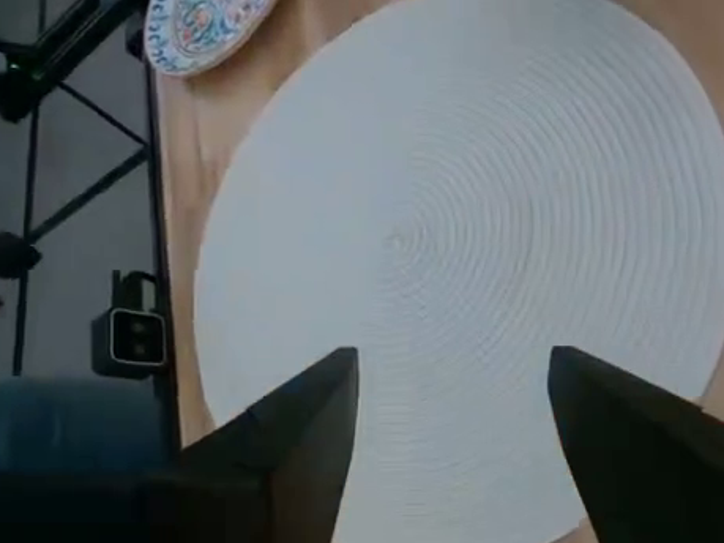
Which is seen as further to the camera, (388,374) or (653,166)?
(388,374)

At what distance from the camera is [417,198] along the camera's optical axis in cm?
32.5

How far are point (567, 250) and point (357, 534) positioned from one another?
200mm

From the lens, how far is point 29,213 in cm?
247.8

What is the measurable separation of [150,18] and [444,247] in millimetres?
444

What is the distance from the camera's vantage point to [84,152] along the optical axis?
233.0 centimetres

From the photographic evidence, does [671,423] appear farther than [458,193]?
No

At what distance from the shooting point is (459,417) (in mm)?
275

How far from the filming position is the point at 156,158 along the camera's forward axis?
51.9 cm

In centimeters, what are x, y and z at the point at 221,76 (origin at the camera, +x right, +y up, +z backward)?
(-12.9, 18.1, -48.9)

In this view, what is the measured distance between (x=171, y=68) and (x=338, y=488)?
0.52 meters

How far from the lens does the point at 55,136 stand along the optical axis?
99.42 inches

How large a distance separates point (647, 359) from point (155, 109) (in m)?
0.51

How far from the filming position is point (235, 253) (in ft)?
1.35

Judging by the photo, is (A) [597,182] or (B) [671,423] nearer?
(B) [671,423]

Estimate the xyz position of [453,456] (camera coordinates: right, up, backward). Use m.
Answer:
(0.050, -0.101, -0.273)

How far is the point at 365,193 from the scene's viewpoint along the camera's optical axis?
0.35 m
